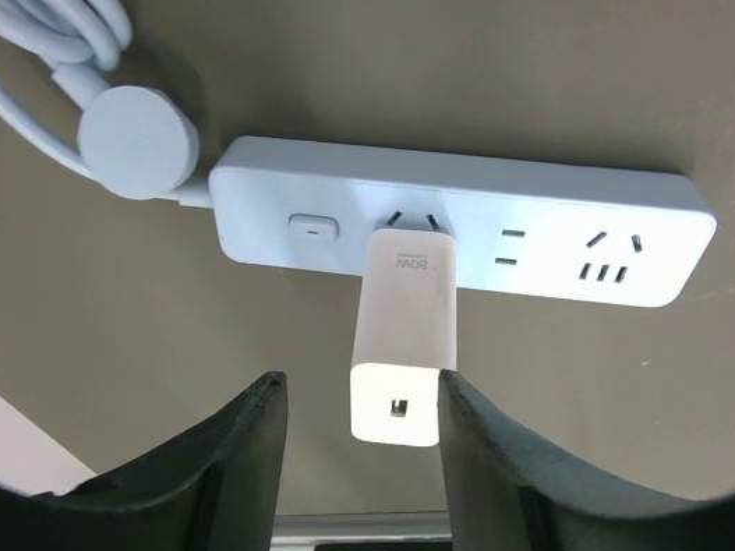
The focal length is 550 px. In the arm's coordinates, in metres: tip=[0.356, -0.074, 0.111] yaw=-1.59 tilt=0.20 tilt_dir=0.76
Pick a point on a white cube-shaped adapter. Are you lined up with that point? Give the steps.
White cube-shaped adapter: at (403, 343)
Where the gripper would land: (367, 349)
Gap right in the picture ≈ 0.011 m
Gap up in the picture ≈ 0.000 m
Picture right, in the arm's axes = (cos(yaw), sin(yaw)) = (cos(-1.59), sin(-1.59)) = (-0.019, -1.000)
Picture up, in the arm's axes = (-sin(yaw), cos(yaw)) = (1.000, -0.019)
Move = gap right · picture right + gap up · picture up = 0.011 · (-0.019, -1.000) + 0.000 · (1.000, -0.019) = (0.000, -0.011) m
Goal = tip + move = (0.356, -0.074) + (0.000, -0.011) = (0.356, -0.085) m
Length of the move = √(0.000² + (-0.011)²) = 0.011 m
Lined up (within 0.02 m)? 0.011 < 0.02, so yes
